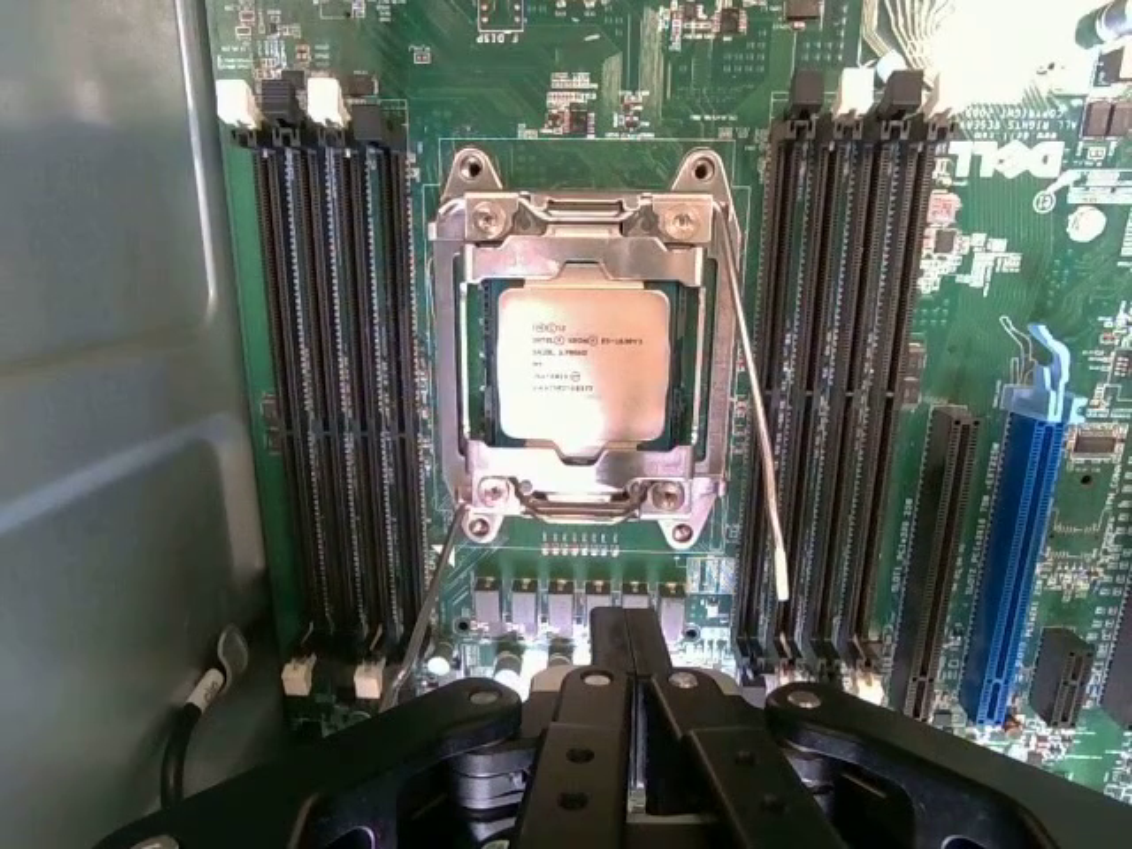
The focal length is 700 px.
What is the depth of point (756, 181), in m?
0.17
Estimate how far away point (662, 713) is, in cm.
10.0
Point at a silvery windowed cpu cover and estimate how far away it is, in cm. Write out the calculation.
Pixel: (584, 229)
Endpoints: (435, 381), (755, 370)
Span in the image = sqrt((755 - 435)^2 + (381 - 370)^2) = 320 px
Real span: about 8.2 cm
Distance = focal length * real span / span in the image = 700 * 8.2 / 320 = 17.9 cm
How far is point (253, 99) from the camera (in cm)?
15.4
